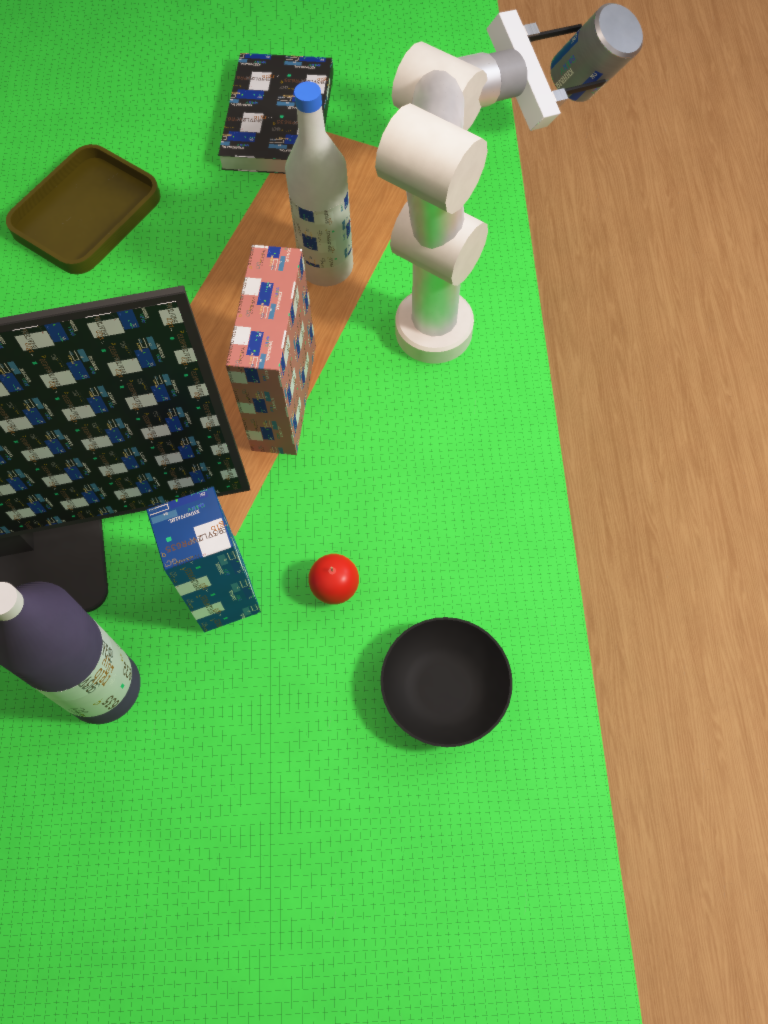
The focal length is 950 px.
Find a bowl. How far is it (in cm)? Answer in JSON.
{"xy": [446, 682], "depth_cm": 109.3}
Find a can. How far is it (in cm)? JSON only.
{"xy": [597, 50], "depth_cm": 120.1}
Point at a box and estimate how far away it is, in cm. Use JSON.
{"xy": [203, 559], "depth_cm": 94.6}
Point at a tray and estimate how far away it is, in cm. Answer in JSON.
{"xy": [83, 208], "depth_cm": 138.9}
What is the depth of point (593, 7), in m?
2.705
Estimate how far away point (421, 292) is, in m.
1.178
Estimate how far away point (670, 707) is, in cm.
188.8
